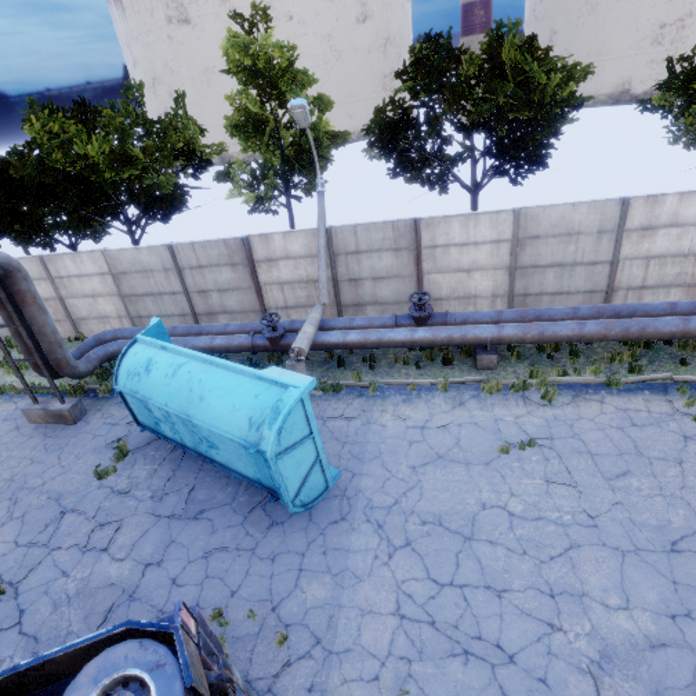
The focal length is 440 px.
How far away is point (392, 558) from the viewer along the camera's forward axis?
808 centimetres

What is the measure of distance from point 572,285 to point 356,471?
31.2 feet

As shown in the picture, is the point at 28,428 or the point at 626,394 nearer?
the point at 626,394

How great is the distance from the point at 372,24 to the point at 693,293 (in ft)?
251

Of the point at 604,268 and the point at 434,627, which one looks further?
the point at 604,268

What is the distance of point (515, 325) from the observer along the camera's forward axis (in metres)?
12.4

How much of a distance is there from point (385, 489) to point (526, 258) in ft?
29.3

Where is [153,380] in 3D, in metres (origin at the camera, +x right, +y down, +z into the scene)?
(-4.53, 0.77, 10.05)

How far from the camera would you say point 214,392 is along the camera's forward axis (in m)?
9.02

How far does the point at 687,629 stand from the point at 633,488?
107 inches

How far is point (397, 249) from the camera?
14.7 meters

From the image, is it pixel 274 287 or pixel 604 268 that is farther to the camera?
pixel 274 287

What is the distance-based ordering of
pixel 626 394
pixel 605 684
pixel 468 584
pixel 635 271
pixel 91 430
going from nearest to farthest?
pixel 605 684 < pixel 468 584 < pixel 626 394 < pixel 91 430 < pixel 635 271

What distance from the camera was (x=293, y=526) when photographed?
29.3 feet

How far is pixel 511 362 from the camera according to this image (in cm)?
1319

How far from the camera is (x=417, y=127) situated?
1687 centimetres

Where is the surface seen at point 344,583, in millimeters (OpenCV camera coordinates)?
(-76, 4200, 7755)

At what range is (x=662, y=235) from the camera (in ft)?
43.9

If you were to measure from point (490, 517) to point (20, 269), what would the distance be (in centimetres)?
1320

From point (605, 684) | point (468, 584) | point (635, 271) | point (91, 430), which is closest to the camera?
point (605, 684)

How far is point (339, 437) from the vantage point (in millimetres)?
11178

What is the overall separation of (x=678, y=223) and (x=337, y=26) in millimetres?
72439

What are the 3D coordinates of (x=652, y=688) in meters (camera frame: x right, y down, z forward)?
(4.07, 4.58, 6.01)
